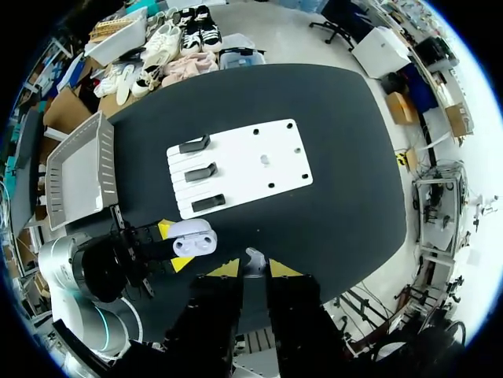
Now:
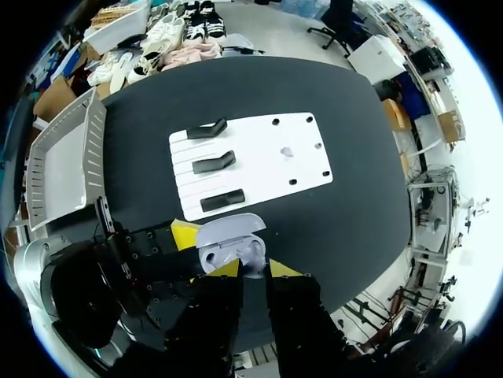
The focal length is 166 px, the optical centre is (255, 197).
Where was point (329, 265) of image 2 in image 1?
[310, 261]
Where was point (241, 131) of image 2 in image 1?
[225, 142]
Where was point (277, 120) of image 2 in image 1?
[256, 130]
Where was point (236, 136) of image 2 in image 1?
[221, 148]
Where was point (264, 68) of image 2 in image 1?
[250, 80]
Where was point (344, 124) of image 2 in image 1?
[328, 127]
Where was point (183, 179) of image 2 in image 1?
[178, 186]
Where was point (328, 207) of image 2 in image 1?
[307, 208]
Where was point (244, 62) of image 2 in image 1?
[232, 75]
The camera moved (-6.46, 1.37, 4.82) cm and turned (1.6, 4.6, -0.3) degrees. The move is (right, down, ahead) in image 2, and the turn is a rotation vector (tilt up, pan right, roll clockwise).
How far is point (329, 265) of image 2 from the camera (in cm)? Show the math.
Match in image 1: (310, 261)
Lens distortion: too large to triangulate
Depth by eye ≈ 33.3 cm
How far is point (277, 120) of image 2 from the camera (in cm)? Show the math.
Match in image 1: (256, 130)
Lens distortion: too large to triangulate
Depth by eye ≈ 29.2 cm
